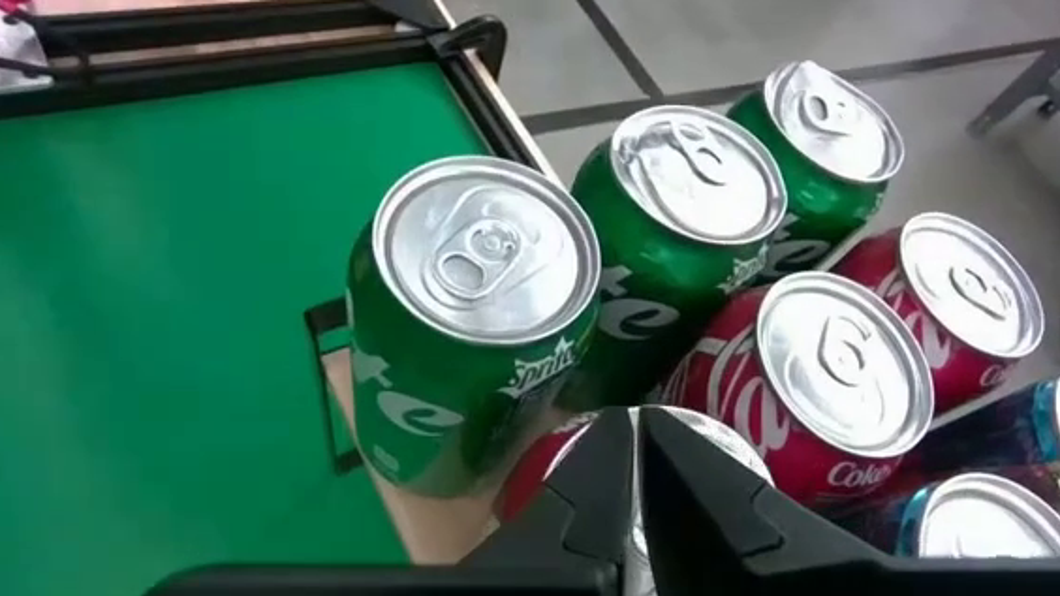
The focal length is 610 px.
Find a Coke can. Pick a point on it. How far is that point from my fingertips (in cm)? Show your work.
Where the fingertips would meet: pixel (645, 437), depth ~ 10.9 cm
Coke can: pixel (805, 369), depth ~ 15.5 cm
Forward = object depth - fingertip depth = 15.5 - 10.9 = 4.6 cm
Right of the fingertips ~ 4.5 cm
Down from the fingertips ~ -0.9 cm
Straight-line distance = sqrt(forward**2 + right**2 + down**2) = sqrt(4.6**2 + 4.5**2 + (-0.9)**2) = 6.5 cm
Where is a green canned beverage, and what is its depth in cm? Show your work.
Pixel: (474, 252)
Edge pixels: (350, 326), (592, 326)
Span in pixels = 592 - 350 = 242 px
Actual span ~ 5.9 cm
Depth = focal length * actual span / span in pixels = 610 * 5.9 / 242 = 14.9 cm
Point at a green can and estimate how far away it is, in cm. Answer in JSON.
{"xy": [679, 194], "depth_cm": 16.9}
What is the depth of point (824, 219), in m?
0.208
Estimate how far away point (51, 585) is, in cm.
29.9
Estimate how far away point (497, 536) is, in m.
0.063
